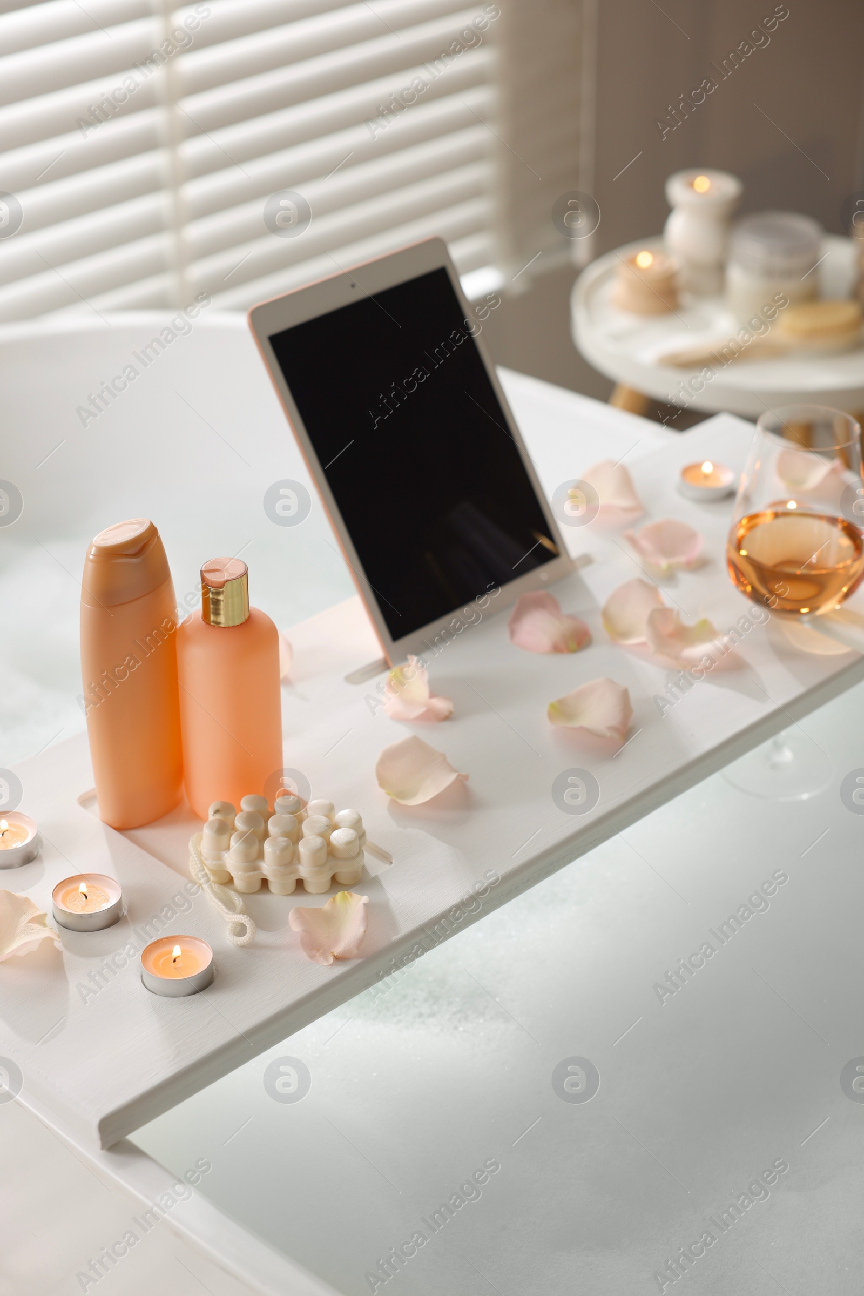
Query: How far does the camera sit from the pink rose petal located at [414, 771]?
Result: Looks like 1.07 m.
Query: What is the distance between the camera and the candle holder located at [701, 226]?
Result: 1.94 m from the camera.
Query: How far does the tablet lie from the point of view of this shot?
Result: I'd say 1.19 m.
Query: From this vantage point, how far off is point [35, 602]?
Result: Looks like 1.68 m.
